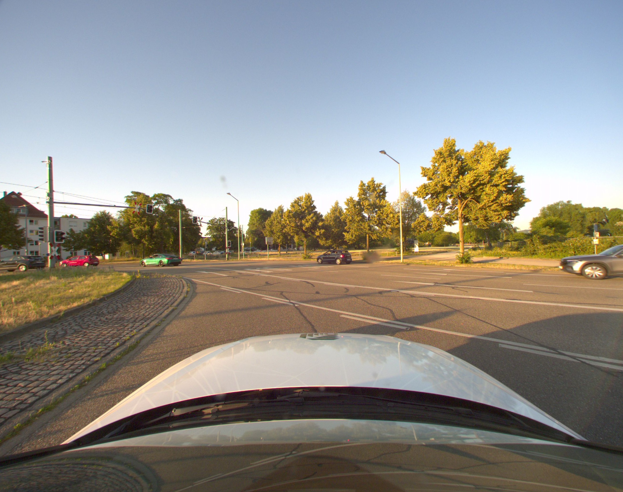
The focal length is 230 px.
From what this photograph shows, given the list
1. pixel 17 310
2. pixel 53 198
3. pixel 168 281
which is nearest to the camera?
pixel 17 310

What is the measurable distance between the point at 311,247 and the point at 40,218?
74290 millimetres

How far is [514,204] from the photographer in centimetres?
1745

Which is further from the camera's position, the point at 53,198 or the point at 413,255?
the point at 413,255

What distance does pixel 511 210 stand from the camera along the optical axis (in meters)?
18.2

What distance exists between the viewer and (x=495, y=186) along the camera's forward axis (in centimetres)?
1641

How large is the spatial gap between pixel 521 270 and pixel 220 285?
57.1ft

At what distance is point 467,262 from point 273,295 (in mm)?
17344

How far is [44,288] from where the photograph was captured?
29.1 ft

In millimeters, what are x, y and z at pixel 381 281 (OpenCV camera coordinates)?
(2919, 1640, 10435)

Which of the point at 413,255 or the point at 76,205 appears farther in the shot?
the point at 413,255

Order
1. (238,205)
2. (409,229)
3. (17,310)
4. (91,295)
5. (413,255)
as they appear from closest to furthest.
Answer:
1. (17,310)
2. (91,295)
3. (413,255)
4. (409,229)
5. (238,205)

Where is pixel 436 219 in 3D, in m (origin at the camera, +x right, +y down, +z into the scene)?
(10.53, -2.17, 20.30)

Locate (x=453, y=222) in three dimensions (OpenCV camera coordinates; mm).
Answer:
(12058, -1882, 20366)

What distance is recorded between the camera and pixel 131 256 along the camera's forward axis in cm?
5777

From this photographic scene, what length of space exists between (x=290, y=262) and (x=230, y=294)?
736 inches

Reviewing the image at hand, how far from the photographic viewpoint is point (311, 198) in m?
33.5

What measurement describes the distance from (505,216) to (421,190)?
6213mm

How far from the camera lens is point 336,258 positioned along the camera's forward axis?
22.4 meters

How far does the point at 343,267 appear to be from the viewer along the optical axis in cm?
1828

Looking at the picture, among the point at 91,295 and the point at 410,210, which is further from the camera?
the point at 410,210

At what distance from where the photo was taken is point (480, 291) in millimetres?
7844

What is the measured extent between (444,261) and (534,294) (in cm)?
1507
